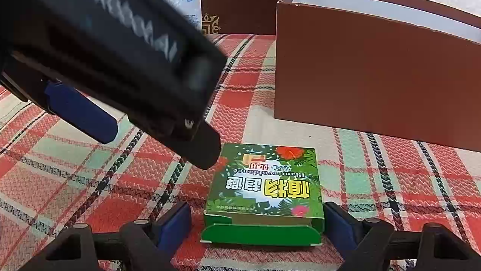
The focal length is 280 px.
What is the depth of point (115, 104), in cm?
7.1
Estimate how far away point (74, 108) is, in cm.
13.4
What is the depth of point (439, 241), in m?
0.075
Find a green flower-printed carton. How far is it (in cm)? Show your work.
Location: (264, 198)
Opposite edges: (209, 192), (321, 197)
Span in the image = √((321 − 209)² + (197 − 192)²) = 112 px
Physical span ≈ 5.2 cm
Depth = focal length × physical span / span in the image = 280 × 5.2 / 112 = 13.0 cm
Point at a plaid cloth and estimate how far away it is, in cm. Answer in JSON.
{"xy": [46, 176], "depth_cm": 17.7}
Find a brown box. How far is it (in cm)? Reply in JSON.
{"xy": [404, 67], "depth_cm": 19.3}
